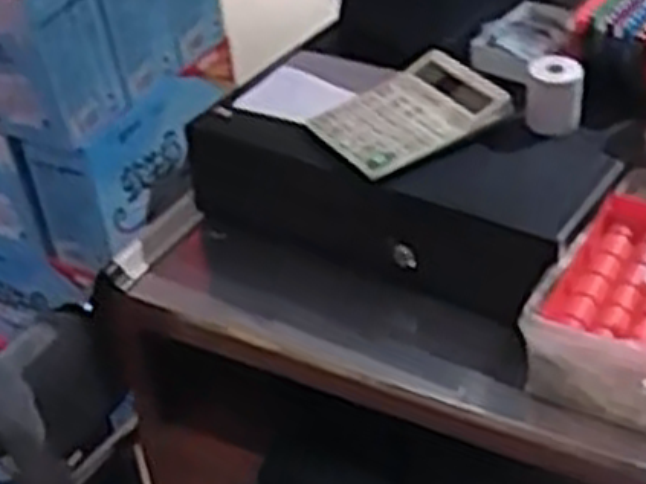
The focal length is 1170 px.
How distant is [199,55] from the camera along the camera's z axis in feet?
5.428

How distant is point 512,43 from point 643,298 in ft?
1.203

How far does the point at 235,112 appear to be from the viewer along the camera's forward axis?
118.1 centimetres

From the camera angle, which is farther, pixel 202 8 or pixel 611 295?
pixel 202 8

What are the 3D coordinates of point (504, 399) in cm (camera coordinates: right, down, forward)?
(15.7, 13.6, 99.6)

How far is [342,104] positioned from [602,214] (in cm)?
29.7

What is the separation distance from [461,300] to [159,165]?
69.3cm

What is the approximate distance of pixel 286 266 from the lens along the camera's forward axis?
1172mm

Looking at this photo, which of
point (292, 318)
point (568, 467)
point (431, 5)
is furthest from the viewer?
point (431, 5)

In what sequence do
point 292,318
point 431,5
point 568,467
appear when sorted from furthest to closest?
point 431,5
point 292,318
point 568,467

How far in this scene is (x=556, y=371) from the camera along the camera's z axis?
37.63 inches

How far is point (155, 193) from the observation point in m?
1.643

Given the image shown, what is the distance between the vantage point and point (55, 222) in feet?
5.381

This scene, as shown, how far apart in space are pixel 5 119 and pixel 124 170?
6.57 inches

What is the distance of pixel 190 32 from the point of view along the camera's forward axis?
1.627m

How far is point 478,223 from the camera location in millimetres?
1026

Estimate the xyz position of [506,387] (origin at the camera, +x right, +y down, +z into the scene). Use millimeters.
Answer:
(161, 127, 1010)

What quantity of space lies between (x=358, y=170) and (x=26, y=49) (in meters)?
0.507

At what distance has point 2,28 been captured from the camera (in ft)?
4.586

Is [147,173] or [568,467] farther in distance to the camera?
[147,173]

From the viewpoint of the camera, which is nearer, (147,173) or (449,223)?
(449,223)

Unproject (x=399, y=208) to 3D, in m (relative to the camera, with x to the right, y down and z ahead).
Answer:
(0.070, -0.031, 1.072)

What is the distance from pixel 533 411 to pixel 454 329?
0.415ft
